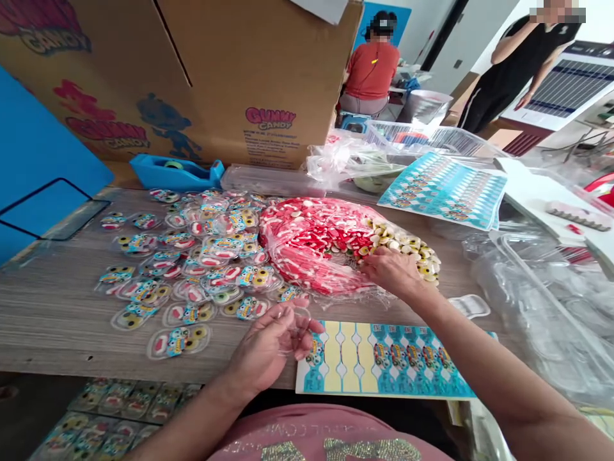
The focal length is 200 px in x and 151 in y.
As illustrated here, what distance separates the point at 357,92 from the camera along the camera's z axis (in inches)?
66.15

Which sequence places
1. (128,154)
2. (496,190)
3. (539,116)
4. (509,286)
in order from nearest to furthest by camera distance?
(509,286) < (496,190) < (128,154) < (539,116)

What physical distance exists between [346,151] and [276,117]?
7.80 inches

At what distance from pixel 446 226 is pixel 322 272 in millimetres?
382

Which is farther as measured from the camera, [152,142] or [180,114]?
[152,142]

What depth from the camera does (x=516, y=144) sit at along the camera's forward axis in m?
2.255

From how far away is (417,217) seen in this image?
544 millimetres

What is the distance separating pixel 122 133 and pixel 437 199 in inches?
30.72

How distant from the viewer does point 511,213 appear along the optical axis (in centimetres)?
50.5

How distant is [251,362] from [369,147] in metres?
0.727

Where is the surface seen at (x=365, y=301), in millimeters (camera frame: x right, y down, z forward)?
(111, 176, 374)

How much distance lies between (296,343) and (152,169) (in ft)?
1.907

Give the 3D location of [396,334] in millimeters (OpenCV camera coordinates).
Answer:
(153, 233, 339)

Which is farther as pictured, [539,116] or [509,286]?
[539,116]

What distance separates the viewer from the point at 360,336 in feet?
1.084

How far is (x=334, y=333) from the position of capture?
32.9 centimetres

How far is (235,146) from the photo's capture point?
1.689 feet

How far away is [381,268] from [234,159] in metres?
0.521

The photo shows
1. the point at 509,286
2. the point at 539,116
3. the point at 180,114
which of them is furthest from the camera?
the point at 539,116

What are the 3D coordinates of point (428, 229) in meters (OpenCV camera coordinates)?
(0.330, -0.004, 0.545)

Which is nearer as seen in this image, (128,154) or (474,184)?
(474,184)

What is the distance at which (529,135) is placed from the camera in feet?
7.091

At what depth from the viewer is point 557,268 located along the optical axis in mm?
424
